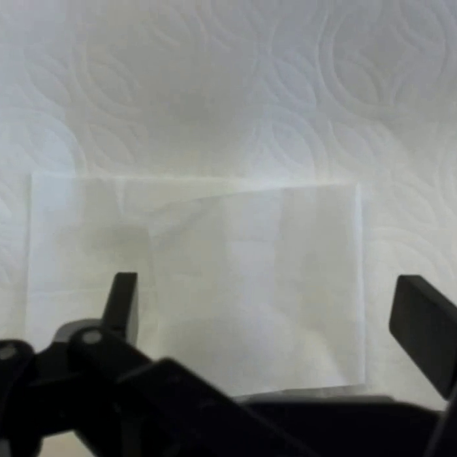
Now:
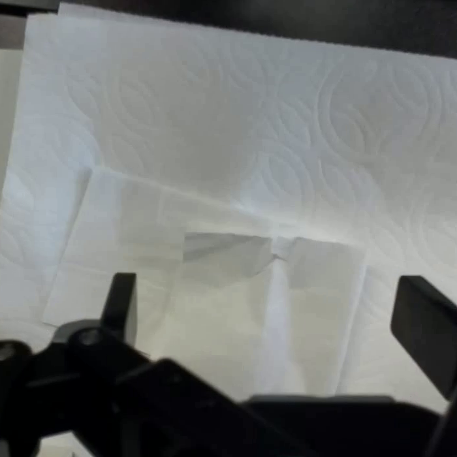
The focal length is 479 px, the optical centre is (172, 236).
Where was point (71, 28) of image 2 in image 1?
out of view
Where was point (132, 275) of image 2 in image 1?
on the gripper
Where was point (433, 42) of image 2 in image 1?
out of view
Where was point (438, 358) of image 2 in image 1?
on the gripper
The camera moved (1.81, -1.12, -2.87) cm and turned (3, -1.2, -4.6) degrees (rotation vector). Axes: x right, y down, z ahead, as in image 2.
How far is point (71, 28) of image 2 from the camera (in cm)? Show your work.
Match in image 1: out of view, so can't triangulate
Estimated depth ≈ 24.3 cm
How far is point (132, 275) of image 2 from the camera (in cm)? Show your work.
Match in image 1: it moves with the camera, so can't triangulate
Estimated depth ≈ 15.2 cm
